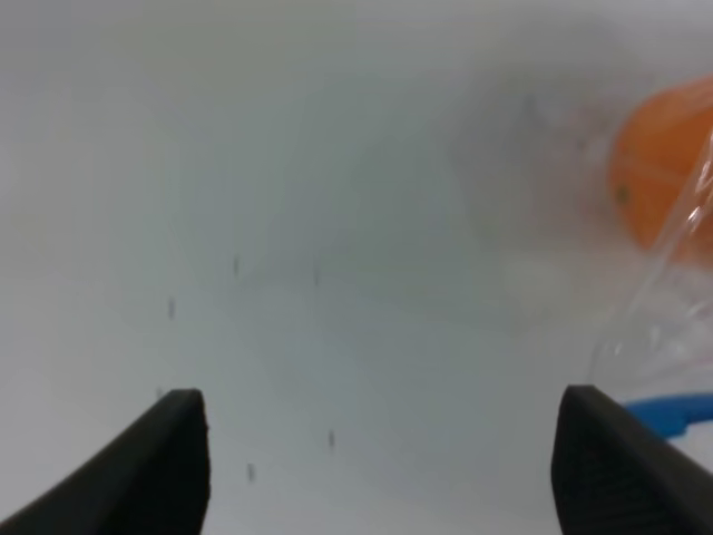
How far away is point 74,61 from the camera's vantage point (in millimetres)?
263

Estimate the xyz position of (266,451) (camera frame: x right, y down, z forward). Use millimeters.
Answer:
(-32, 69, 249)

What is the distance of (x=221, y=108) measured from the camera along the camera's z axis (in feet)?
0.868

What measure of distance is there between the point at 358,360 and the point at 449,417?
40 mm

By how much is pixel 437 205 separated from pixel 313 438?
0.330 ft

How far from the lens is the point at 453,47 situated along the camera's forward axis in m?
0.275

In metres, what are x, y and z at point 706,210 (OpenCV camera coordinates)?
(0.133, -0.020, 0.258)

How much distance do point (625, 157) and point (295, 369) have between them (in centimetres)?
15.2

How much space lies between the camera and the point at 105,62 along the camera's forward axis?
0.264 meters

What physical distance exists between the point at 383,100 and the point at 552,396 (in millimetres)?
131

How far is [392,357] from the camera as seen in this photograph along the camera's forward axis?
256 mm

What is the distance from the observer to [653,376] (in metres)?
0.260

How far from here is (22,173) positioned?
0.255 m

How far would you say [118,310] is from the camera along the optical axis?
0.252m
